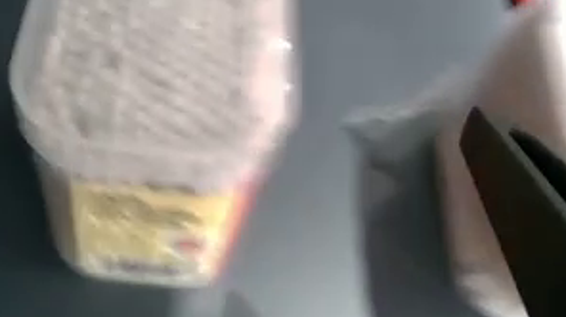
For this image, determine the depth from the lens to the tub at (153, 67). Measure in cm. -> 13.6 cm
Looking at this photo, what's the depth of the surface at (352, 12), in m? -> 0.278 m
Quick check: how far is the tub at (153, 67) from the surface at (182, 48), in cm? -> 0.9 cm
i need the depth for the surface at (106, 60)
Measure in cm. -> 13.4 cm
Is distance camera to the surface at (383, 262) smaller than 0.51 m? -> yes
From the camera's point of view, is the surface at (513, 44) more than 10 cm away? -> yes
